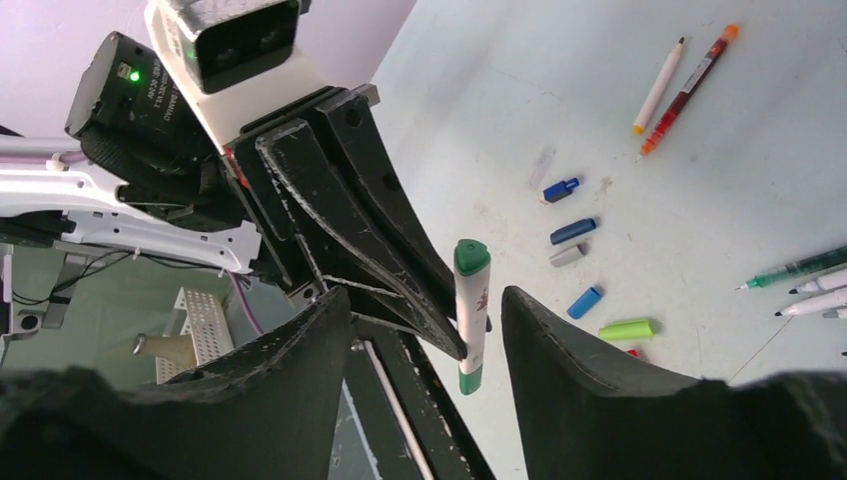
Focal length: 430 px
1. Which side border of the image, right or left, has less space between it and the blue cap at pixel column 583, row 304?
Right
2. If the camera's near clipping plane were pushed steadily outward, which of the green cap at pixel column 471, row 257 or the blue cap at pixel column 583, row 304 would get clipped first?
The green cap
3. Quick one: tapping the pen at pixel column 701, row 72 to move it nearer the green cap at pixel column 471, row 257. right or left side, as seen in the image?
Right
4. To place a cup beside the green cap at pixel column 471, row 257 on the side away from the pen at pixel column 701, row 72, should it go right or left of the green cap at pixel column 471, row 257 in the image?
Left
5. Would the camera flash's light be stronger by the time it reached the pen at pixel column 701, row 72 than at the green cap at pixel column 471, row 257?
No
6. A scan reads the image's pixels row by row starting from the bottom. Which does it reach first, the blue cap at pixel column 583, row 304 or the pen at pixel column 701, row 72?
The blue cap
